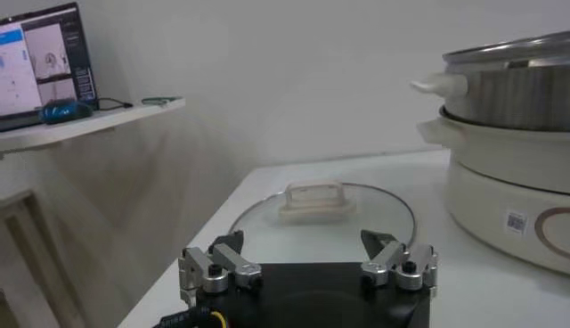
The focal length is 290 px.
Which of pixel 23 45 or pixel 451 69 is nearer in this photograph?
pixel 451 69

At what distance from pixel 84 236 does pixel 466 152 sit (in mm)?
1173

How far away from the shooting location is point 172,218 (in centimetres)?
90.7

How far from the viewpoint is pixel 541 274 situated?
29.3cm

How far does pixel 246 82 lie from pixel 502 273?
626 mm

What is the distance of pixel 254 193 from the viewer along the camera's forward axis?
0.618 m

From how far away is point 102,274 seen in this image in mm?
1059

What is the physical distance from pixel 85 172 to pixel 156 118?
13.37 inches

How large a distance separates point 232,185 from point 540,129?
0.689 meters

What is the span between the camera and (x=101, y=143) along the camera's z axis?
877 millimetres

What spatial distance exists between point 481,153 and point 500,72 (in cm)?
8.6

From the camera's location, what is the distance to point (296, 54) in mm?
681

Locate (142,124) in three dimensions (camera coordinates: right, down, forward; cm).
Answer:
(-41.5, -12.1, 82.8)

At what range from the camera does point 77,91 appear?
2.418ft

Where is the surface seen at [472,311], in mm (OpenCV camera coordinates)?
(171, 133, 267)

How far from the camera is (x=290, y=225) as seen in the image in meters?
0.469

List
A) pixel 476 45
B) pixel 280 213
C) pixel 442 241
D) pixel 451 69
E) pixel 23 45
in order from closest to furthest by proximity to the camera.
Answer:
pixel 451 69
pixel 442 241
pixel 280 213
pixel 476 45
pixel 23 45

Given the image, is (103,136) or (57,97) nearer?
(57,97)

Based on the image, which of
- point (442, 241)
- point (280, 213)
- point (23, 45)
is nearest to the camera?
point (442, 241)

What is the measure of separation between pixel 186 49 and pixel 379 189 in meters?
0.578

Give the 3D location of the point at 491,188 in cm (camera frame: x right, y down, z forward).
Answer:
(21.9, 2.3, 31.1)

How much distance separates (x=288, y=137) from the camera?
0.749m

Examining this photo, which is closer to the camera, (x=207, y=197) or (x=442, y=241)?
(x=442, y=241)
